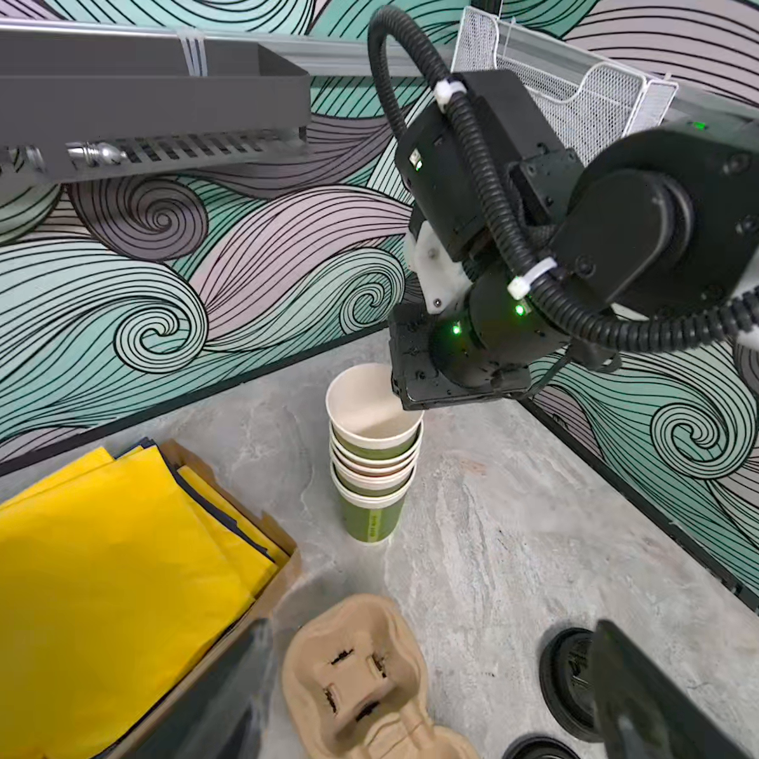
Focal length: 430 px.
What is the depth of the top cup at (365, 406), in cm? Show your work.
True size ≈ 8.9 cm
Opposite edges: (341, 372), (400, 454)
Size in pixels = √((400 − 341)² + (454 − 372)²) = 101 px
Depth = focal length × true size ÷ size in pixels = 430 × 8.9 ÷ 101 = 37.9 cm
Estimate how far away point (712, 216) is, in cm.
13.1
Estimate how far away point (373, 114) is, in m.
0.59
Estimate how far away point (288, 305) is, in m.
0.68
